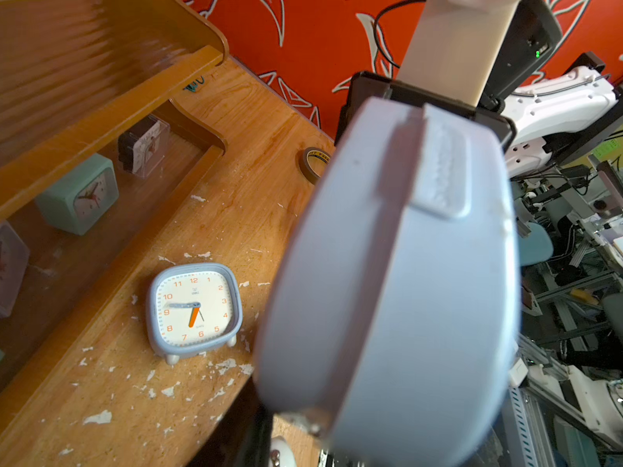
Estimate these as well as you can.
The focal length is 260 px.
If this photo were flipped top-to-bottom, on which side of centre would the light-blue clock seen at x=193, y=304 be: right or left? left
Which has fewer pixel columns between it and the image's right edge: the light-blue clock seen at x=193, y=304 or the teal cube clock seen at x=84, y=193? the light-blue clock
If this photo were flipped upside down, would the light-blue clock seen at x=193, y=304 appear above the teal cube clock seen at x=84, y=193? yes
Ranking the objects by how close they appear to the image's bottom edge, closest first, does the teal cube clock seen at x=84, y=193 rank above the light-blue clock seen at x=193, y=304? no
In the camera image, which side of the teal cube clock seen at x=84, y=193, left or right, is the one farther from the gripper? left
